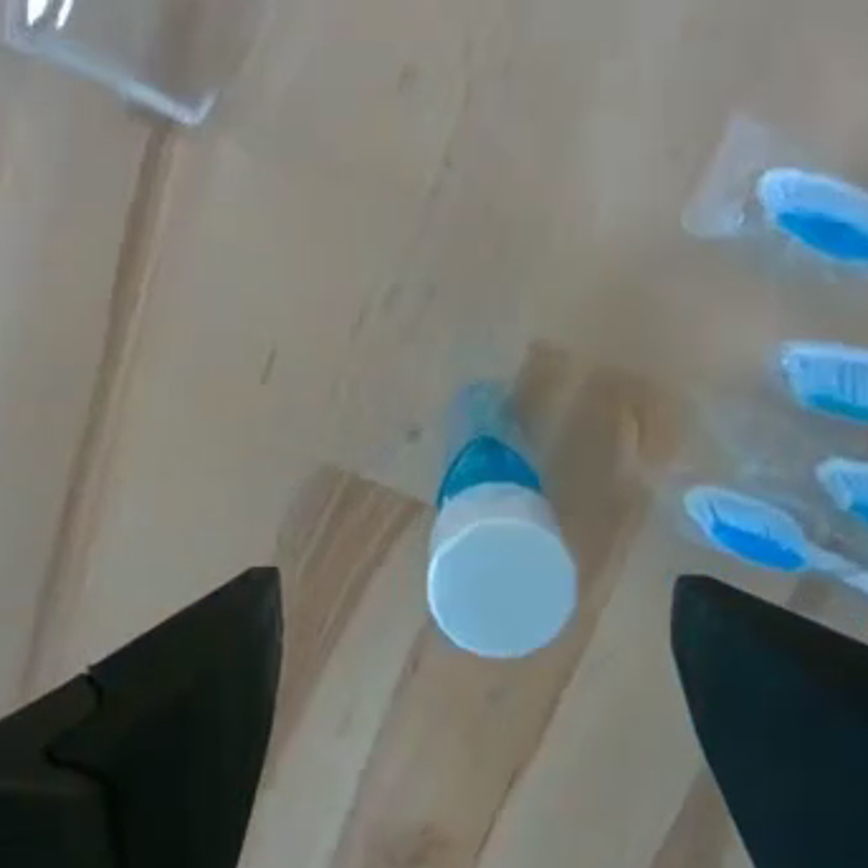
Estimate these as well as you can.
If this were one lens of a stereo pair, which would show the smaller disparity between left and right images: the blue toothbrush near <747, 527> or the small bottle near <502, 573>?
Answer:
The blue toothbrush
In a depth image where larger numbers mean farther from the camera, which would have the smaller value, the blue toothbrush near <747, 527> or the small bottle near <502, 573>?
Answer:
The small bottle
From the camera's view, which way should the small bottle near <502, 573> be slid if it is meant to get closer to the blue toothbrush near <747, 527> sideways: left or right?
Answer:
Right
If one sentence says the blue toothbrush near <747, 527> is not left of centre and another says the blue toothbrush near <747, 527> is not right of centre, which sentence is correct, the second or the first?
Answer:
The first
